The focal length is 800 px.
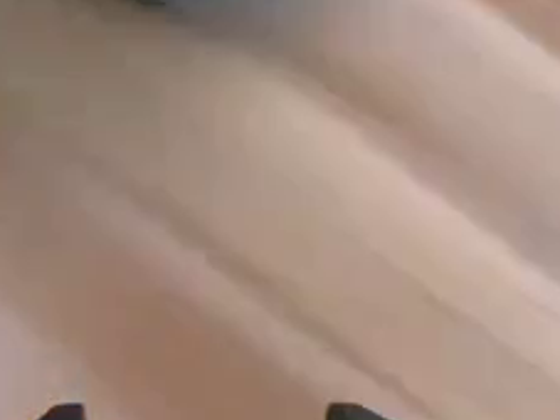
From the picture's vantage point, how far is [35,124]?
0.660 ft

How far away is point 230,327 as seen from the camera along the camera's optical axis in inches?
7.94

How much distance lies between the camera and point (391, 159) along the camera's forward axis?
21.1 centimetres

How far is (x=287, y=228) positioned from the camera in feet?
0.68

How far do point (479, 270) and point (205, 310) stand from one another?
69 millimetres

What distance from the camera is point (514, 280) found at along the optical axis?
0.695 feet

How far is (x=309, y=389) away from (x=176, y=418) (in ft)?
0.11

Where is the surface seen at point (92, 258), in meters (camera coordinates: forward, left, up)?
(0.199, 0.048, -0.012)

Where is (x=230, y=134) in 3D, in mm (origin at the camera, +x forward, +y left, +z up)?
(207, 13, 19)

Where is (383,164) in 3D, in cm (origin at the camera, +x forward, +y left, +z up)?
(21.1, -2.5, 1.1)

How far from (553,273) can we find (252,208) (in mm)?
76

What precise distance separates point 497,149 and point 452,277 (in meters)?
0.03

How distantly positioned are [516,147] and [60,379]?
0.422ft

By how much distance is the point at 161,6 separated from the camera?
209 mm

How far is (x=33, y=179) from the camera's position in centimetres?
20.0

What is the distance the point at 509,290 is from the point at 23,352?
0.12 m

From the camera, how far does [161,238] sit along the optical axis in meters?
0.20

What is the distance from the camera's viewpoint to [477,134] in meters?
0.21
